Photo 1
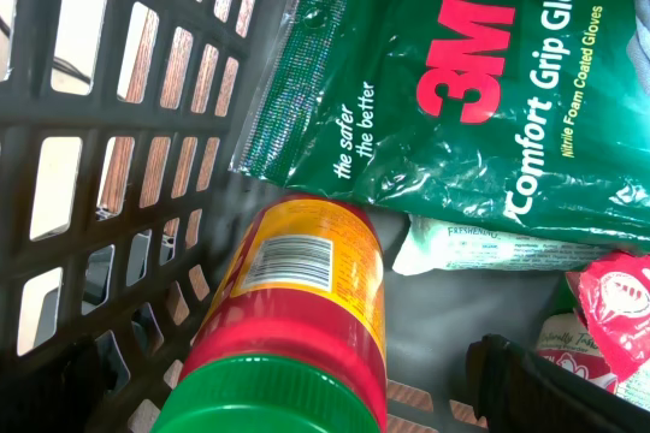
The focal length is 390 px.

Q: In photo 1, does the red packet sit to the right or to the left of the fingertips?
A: right
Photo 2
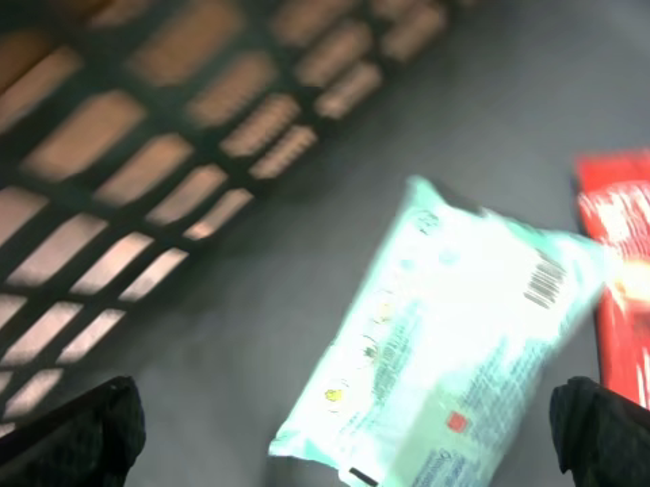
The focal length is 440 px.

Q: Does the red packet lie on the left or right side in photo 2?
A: right
